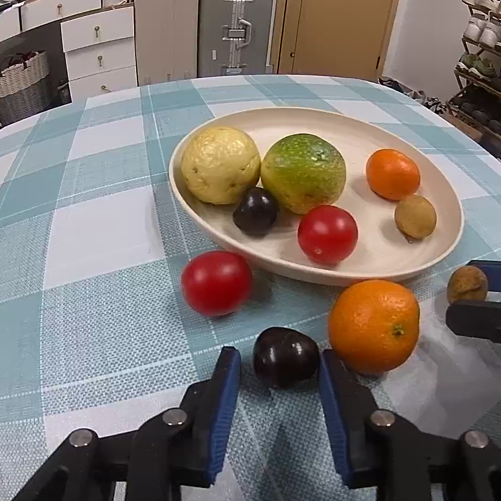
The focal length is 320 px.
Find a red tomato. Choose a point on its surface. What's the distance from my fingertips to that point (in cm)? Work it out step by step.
Where the fingertips would meet: pixel (277, 358), depth ~ 13.1 cm
Red tomato: pixel (217, 279), depth ~ 12.9 cm
Forward = object depth - fingertip depth = 12.9 - 13.1 = -0.2 cm
Right of the fingertips ~ -2.5 cm
Down from the fingertips ~ -3.3 cm
Straight-line distance = sqrt(forward**2 + right**2 + down**2) = sqrt((-0.2)**2 + (-2.5)**2 + (-3.3)**2) = 4.1 cm
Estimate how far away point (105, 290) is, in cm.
14.7
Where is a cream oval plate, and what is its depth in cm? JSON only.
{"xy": [383, 254], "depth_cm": 18.0}
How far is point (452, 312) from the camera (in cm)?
13.4
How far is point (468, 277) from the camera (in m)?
0.149
